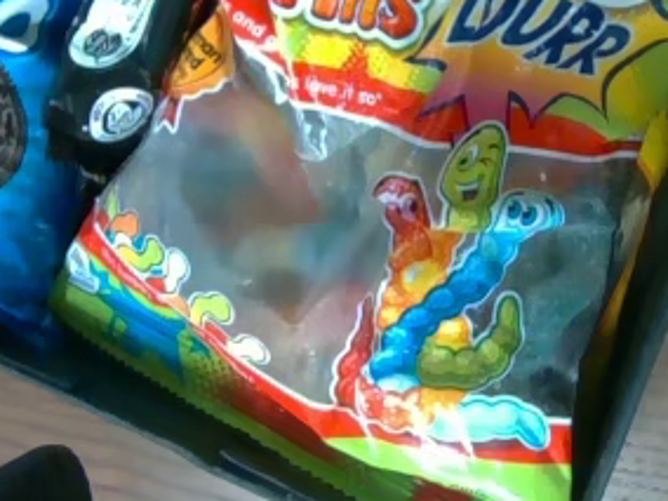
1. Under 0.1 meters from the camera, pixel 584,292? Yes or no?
no
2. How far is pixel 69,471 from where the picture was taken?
100 millimeters.
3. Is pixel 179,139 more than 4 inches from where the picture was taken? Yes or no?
yes
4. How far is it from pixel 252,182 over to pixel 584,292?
About 72 millimeters apart.
